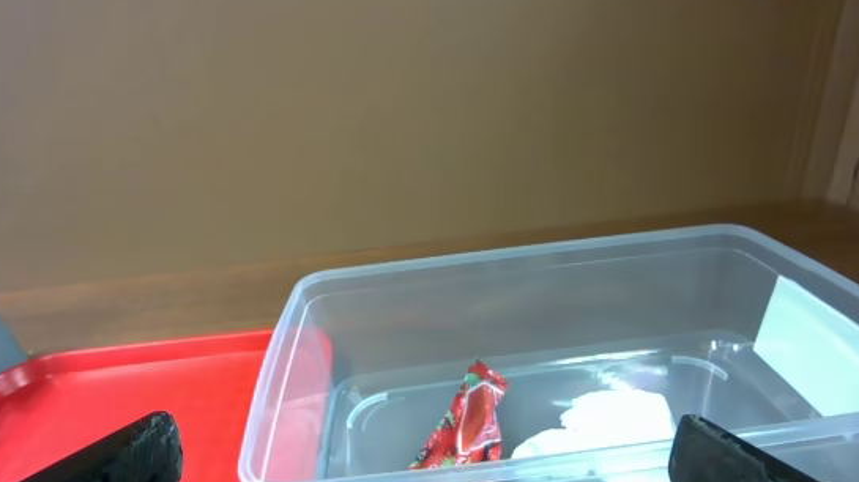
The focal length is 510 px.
the red tray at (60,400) left-right offset from the jaws: Left 29.6 cm.
gap fingertips the small red wrapper: 23.7 cm.
the red tray ahead of fingertips along the gripper's pointing direction: 24.8 cm.
